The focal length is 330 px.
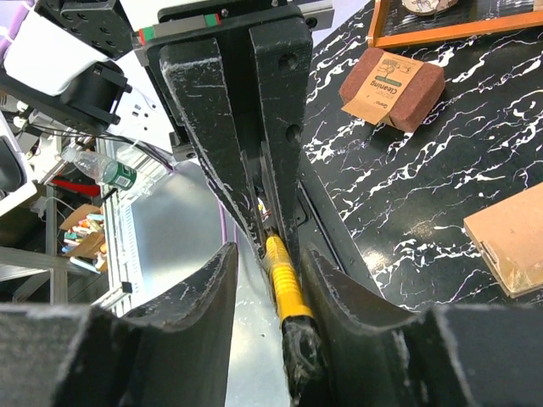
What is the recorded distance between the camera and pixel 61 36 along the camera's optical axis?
267mm

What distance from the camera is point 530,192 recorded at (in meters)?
0.40

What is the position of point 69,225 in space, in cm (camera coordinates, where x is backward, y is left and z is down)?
(-232.4, 145.2, 12.7)

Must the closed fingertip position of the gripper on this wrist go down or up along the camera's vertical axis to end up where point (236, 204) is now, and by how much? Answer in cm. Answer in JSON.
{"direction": "up", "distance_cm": 2.0}

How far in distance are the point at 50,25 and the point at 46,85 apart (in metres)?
0.12

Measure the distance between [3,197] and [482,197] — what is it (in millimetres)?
820

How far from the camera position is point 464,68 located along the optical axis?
0.54 m

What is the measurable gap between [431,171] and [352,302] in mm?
506

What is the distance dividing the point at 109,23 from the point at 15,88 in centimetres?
22.9

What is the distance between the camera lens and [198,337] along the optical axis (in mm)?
64

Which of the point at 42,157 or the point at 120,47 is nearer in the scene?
the point at 120,47

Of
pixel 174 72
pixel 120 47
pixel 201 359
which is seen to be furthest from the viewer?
pixel 120 47

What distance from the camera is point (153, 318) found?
0.07 metres

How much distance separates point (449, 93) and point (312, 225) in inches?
12.53

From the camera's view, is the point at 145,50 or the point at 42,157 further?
the point at 42,157

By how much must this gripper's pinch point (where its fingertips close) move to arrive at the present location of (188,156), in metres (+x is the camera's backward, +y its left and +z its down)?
(-0.046, 0.049, -0.049)

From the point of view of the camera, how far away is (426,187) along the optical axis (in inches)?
20.50

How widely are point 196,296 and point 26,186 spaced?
649 millimetres

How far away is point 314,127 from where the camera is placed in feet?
2.21

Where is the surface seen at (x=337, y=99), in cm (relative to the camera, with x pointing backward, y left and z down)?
(-66.5, -12.5, -21.6)

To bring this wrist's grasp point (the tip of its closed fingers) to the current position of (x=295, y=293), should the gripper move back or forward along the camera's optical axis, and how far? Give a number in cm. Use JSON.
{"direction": "back", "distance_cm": 4.1}

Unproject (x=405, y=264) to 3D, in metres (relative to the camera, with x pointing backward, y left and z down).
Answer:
(-0.504, -0.199, 0.087)

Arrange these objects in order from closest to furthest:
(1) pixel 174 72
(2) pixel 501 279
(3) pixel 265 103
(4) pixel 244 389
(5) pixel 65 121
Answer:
(1) pixel 174 72
(3) pixel 265 103
(2) pixel 501 279
(5) pixel 65 121
(4) pixel 244 389

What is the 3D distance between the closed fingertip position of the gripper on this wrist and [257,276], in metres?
0.50

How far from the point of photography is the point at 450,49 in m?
0.57

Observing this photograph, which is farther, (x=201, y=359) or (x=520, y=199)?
(x=520, y=199)

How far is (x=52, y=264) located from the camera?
217.9 cm
